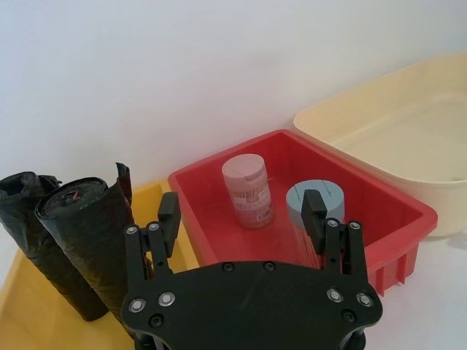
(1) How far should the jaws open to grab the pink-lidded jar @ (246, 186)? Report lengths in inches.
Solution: 1.9 in
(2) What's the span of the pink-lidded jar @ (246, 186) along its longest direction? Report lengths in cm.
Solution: 9.5 cm
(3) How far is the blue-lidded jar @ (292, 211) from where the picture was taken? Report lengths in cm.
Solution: 26.3 cm
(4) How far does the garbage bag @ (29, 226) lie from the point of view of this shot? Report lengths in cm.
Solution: 23.4 cm
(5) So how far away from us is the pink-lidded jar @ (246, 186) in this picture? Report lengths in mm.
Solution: 332 mm
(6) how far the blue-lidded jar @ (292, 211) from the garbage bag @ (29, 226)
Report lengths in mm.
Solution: 224 mm
